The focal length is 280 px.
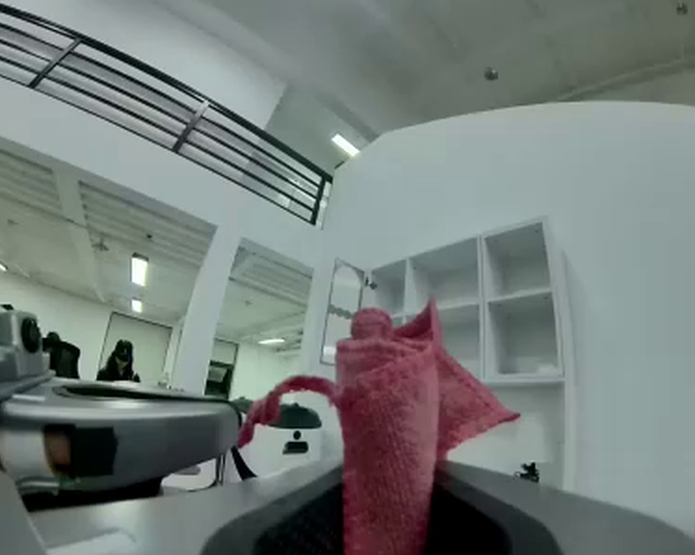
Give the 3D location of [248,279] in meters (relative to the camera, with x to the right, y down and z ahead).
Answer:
(-1.192, 0.006, 3.355)

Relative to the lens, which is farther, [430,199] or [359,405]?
[430,199]

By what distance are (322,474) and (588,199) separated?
1500 mm

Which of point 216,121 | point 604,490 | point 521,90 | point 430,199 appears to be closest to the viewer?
point 604,490

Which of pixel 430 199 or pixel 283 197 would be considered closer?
pixel 430 199

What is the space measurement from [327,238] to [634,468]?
2.698m

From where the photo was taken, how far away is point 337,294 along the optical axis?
1.414m

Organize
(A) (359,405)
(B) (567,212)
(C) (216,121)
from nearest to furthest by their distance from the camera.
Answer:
(A) (359,405) < (B) (567,212) < (C) (216,121)

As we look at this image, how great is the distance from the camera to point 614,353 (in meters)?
0.728

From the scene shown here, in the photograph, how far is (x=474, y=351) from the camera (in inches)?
46.26

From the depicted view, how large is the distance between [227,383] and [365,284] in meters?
6.697

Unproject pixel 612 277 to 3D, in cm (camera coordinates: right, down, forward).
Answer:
(103.5, -3.8, 82.6)

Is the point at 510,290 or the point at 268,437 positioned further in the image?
the point at 268,437

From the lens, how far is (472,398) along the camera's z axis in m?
0.096

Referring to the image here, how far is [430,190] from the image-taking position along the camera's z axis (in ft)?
6.080

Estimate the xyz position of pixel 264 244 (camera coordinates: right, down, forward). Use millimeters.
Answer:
(-727, -300, 2489)

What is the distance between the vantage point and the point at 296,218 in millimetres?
2759

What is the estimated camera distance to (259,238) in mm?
2469

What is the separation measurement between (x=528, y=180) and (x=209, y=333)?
2.324 metres

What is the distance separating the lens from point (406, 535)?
0.065 meters

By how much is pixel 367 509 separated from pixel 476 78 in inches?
194.45

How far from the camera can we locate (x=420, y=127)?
225.7cm

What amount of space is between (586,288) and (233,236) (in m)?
2.417
